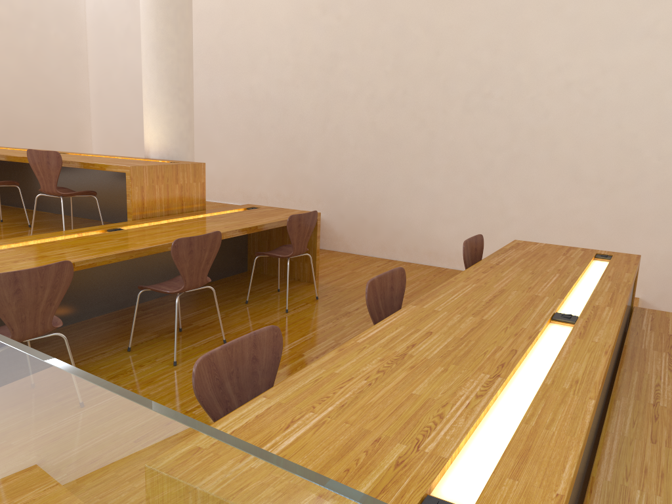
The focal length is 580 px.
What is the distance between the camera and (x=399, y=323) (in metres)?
2.11

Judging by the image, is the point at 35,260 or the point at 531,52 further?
the point at 531,52

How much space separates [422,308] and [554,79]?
3.46 m

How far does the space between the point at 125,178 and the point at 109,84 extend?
10.2ft

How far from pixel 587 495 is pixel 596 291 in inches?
48.6

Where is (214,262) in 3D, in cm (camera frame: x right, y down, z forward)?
(-102, 8, 486)

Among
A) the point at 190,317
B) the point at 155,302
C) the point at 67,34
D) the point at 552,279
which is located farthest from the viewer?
the point at 67,34

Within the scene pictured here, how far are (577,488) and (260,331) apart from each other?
96 cm

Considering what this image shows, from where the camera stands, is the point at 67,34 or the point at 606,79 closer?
the point at 606,79

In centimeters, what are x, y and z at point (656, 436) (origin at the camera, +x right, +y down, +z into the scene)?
(111, 64, 201)

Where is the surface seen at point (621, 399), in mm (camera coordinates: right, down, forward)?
(1118, 577, 2281)

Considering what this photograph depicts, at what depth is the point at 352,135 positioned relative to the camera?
5.97 m

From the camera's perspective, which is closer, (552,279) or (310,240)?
(552,279)

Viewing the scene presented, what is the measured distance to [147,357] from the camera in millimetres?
3255

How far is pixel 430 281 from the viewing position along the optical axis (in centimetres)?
515

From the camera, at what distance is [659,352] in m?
2.81

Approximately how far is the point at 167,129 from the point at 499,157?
9.62ft

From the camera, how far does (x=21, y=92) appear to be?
701cm

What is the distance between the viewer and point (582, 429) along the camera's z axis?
1.40 metres

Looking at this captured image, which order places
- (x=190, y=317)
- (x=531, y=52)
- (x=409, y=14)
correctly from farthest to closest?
(x=409, y=14) → (x=531, y=52) → (x=190, y=317)

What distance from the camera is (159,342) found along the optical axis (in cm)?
348

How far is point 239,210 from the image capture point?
16.0ft

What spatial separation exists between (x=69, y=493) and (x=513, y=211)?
4639 millimetres
